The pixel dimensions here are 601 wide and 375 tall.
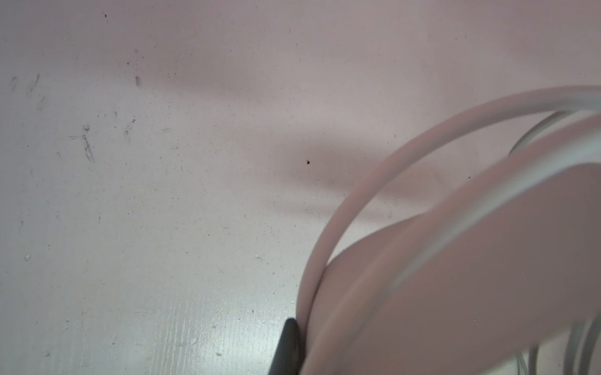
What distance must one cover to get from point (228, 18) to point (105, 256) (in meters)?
0.179

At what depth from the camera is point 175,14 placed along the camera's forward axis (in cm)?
17.8

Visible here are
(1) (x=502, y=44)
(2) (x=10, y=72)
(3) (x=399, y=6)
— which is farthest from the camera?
(1) (x=502, y=44)

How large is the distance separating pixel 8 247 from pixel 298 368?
0.215 metres

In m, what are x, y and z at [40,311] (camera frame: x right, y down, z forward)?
(-0.176, 0.079, 0.180)

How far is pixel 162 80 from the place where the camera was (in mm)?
181

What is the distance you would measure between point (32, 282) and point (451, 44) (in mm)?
356

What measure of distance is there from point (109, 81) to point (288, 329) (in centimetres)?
18.6

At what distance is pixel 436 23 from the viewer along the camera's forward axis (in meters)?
0.217

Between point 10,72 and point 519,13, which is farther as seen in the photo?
point 519,13

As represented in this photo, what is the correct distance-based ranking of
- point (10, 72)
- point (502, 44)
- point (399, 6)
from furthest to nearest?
point (502, 44) > point (399, 6) > point (10, 72)

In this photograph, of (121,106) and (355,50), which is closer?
(121,106)

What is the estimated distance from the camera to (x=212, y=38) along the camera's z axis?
0.184 meters

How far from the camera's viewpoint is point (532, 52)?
0.784ft

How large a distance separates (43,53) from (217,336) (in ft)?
0.707

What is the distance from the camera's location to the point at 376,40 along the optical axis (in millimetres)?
208

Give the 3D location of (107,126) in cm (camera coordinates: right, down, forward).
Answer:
(-12.9, -3.8, 17.7)

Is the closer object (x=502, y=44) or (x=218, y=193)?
(x=218, y=193)

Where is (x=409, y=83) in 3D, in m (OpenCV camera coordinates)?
(0.091, -0.081, 0.218)

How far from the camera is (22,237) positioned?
17.4 cm

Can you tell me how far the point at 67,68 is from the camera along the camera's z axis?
6.67 inches

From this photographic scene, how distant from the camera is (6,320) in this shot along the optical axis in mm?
177

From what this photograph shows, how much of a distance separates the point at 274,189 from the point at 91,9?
0.161m
